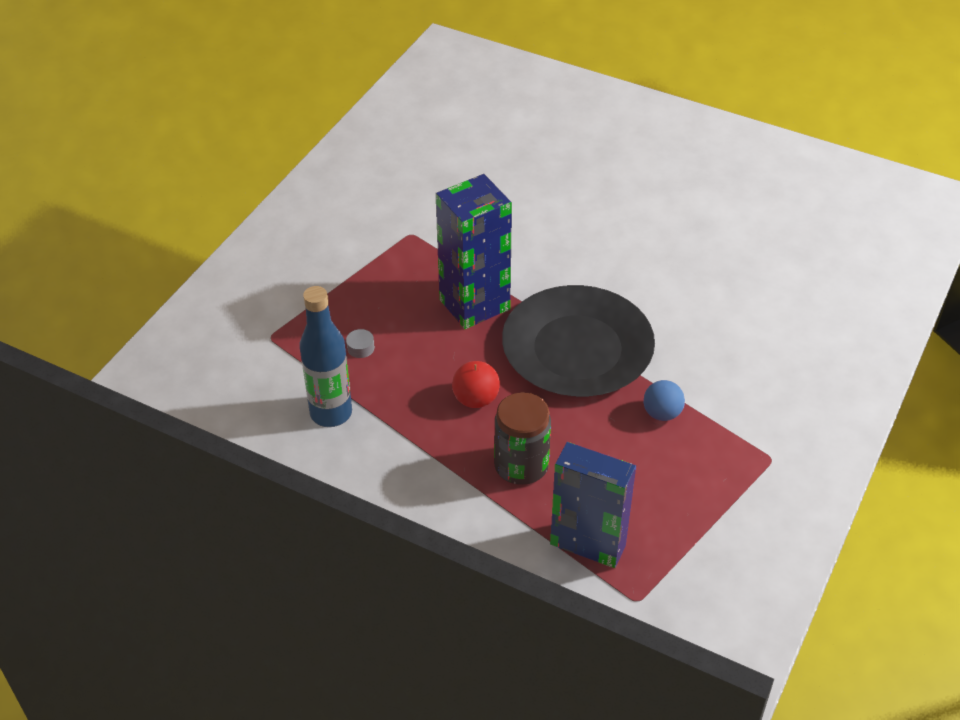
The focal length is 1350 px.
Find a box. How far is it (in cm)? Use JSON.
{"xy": [591, 504], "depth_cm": 163.5}
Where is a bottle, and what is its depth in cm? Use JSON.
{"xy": [324, 363], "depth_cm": 177.4}
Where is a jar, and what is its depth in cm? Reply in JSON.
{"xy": [522, 438], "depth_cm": 172.8}
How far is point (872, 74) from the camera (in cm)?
365.0
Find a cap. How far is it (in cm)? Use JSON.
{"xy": [360, 343], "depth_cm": 194.9}
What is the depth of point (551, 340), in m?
1.972
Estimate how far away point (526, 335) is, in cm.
197.2
